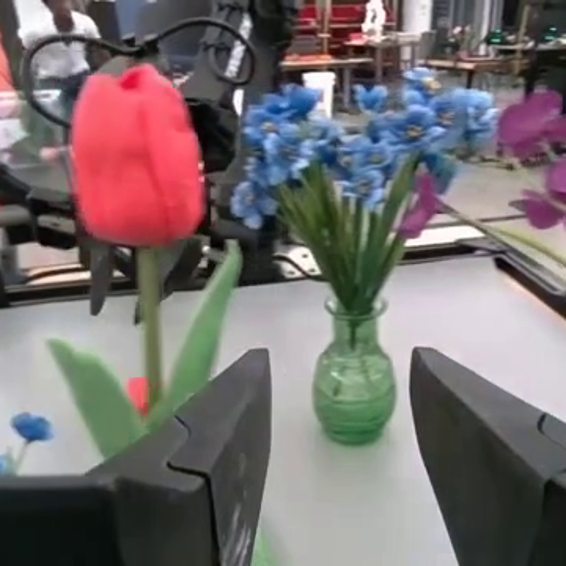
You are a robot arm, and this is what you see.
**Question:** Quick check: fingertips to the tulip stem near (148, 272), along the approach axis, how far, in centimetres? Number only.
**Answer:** 3.8

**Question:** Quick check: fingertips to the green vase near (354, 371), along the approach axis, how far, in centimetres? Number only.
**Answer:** 27.8

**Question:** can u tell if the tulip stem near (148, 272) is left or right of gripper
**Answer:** left

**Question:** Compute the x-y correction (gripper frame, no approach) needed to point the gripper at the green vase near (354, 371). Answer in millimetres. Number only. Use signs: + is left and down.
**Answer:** [-41, 160]

